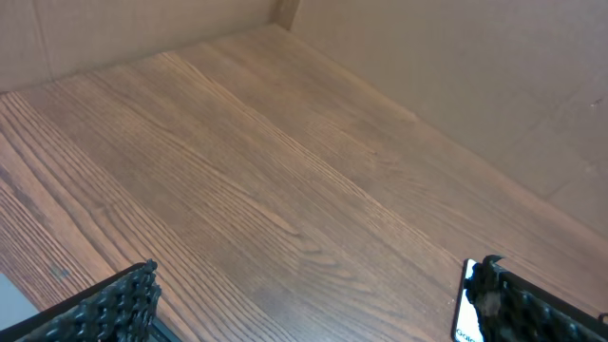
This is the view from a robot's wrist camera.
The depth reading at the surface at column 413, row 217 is 55.8 cm.
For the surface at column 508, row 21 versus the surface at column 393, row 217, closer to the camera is the surface at column 393, row 217.
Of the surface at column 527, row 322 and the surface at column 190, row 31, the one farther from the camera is the surface at column 190, row 31.
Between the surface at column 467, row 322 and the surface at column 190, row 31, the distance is 75.8 cm.
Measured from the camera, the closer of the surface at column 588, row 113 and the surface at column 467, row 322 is the surface at column 467, row 322.
